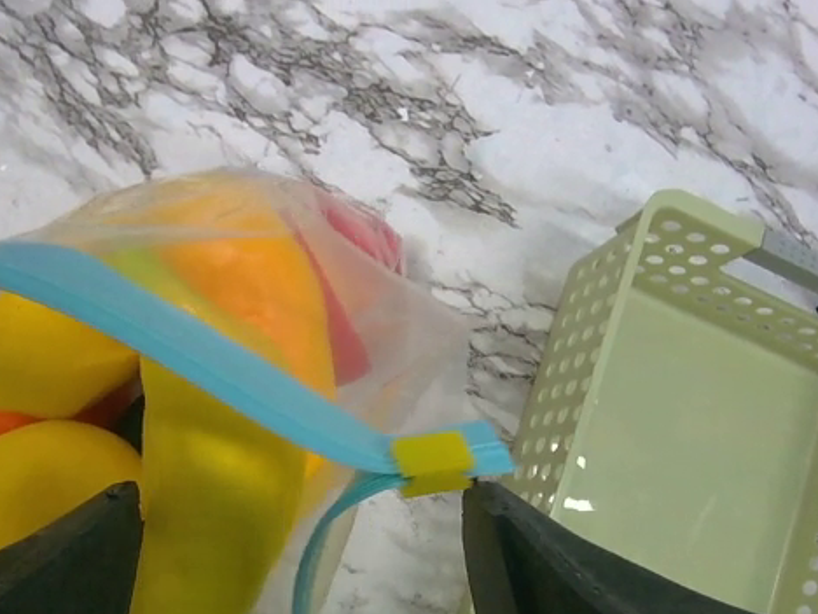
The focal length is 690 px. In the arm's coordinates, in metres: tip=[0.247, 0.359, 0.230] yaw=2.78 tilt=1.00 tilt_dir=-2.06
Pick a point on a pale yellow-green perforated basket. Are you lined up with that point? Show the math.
Pale yellow-green perforated basket: pixel (705, 418)
Where the gripper would land, going straight down: (297, 500)
Gap right in the image ≈ 0.276 m
Gap up in the image ≈ 0.042 m
Image right, in the arm's axes = (cos(yaw), sin(yaw)) = (cos(2.78), sin(2.78)) = (-0.935, 0.354)
Image up, in the arm's axes = (-sin(yaw), cos(yaw)) = (-0.354, -0.935)
Move = gap right × image right + gap up × image up = 0.276 × (-0.935, 0.354) + 0.042 × (-0.354, -0.935) = (-0.273, 0.058) m
Target = tip + move = (0.247, 0.359) + (-0.273, 0.058) = (-0.026, 0.417) m
Distance to move = √((-0.273)² + 0.058²) = 0.279 m
Lined up (within 0.02 m)? 0.279 ≥ 0.02, so no
